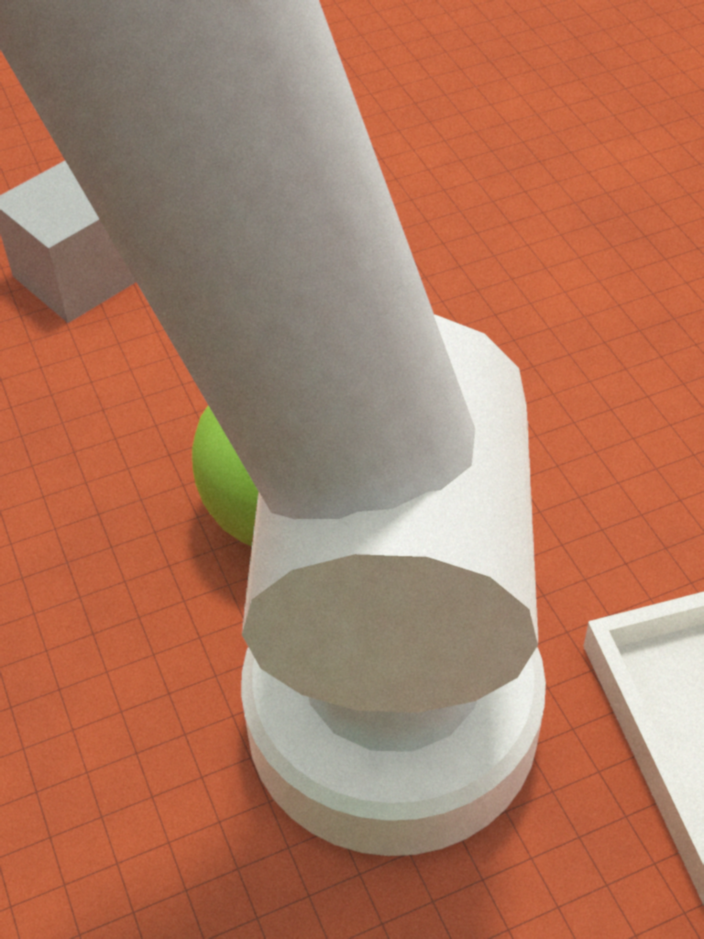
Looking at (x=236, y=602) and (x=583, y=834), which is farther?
(x=236, y=602)

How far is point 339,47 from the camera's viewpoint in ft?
2.429

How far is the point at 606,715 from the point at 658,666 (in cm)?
2.8

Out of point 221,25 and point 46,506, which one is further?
point 46,506

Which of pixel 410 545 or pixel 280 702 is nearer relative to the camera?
pixel 410 545

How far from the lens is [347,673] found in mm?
362

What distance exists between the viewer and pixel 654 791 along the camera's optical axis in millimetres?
446

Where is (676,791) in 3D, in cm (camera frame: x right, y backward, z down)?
(10.7, -43.2, 10.6)

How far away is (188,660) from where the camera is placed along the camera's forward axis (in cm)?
48.7

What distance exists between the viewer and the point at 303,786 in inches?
16.48

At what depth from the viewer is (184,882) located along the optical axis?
0.433m

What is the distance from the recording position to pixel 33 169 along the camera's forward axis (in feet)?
2.217

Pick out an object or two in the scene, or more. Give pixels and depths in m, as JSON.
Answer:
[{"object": "block", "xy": [60, 244], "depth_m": 0.571}]

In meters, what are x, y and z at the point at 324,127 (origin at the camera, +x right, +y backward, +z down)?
(-0.005, -0.259, -0.067)

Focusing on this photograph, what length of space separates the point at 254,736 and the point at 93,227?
0.258 metres

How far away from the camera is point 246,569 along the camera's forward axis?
51.2cm

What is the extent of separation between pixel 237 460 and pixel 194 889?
0.482 ft

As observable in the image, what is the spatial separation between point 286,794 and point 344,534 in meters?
0.140
